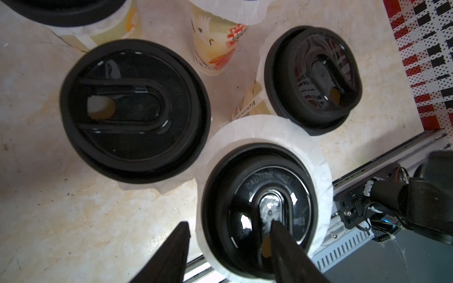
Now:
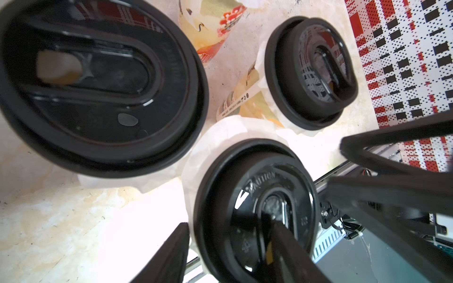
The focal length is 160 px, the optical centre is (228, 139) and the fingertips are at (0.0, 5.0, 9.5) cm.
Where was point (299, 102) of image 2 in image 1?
[297, 111]
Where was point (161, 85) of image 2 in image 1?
[170, 113]
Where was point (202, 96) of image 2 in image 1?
[204, 115]
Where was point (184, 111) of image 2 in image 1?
[188, 131]
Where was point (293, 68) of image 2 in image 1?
[289, 81]
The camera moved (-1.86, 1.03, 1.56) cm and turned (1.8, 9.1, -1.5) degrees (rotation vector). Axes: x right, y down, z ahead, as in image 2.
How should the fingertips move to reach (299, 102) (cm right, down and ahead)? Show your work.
Same point in image 1: (297, 111)
Lens distortion: small
Corrected for the turn = (297, 111) rotated by (-1.8, -9.1, 1.5) degrees = (269, 119)
Shift in x = 269 − 299 = -30 px
Pixels from centre = 269 − 228 = 41 px
Depth = (focal length × move right − pixels from centre × move ahead) ÷ shift = (160 × (-1.86) − 41 × 1.56) ÷ (-30) = (-297.6 − 63.96) ÷ (-30) = -361.56 ÷ (-30) = 12.1 cm
Right of the camera ≈ 5.3 cm
Down from the camera ≈ -2.6 cm
From the fingertips = (right, down, depth) − fingertips = (5.3, -2.6, 12.1) − (0.0, 5.0, 9.5) = (5.3, -7.6, 2.6) cm
Is that point where the fingertips would close? no
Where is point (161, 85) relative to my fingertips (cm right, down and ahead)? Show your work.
Same point in image 1: (170, 113)
Lens distortion: small
Corrected for the turn = (170, 113) rotated by (-1.8, -9.1, 1.5) degrees = (140, 114)
Shift in y = 114 − 85 = 29 px
Pixels from centre = 114 − 139 = -25 px
Depth = (focal length × move down − pixels from centre × move ahead) ÷ shift = (160 × 1.03 − (-25) × 1.56) ÷ 29 = (164.8 − (-39)) ÷ 29 = 203.8 ÷ 29 = 7.0 cm
Right of the camera = (x − centre x) × depth ÷ focal length = (161 − 228) × 7.0 ÷ 160 = -2.9 cm
Down from the camera = (y − centre y) × depth ÷ focal length = (85 − 139) × 7.0 ÷ 160 = -2.4 cm
From the fingertips = (right, down, depth) − fingertips = (-2.9, -2.4, 7.0) − (0.0, 5.0, 9.5) = (-2.9, -7.4, -2.5) cm
Is that point where the fingertips would close? no
